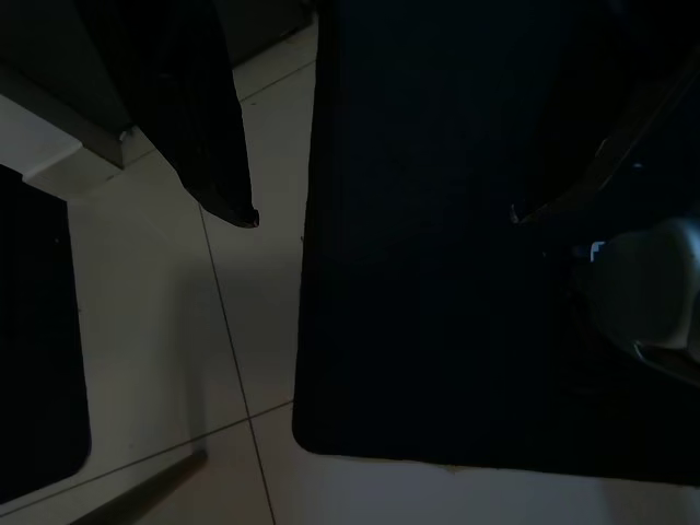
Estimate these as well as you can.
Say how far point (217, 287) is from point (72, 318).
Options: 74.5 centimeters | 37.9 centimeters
37.9 centimeters
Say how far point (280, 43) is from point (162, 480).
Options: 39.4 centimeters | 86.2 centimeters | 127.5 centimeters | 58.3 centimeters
86.2 centimeters
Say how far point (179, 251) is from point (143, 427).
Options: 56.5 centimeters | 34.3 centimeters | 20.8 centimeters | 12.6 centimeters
34.3 centimeters
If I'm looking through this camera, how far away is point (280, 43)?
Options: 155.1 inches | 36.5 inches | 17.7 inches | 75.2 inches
36.5 inches
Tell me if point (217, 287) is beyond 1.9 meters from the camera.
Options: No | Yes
No
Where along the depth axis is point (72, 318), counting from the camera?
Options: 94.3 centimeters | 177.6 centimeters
94.3 centimeters
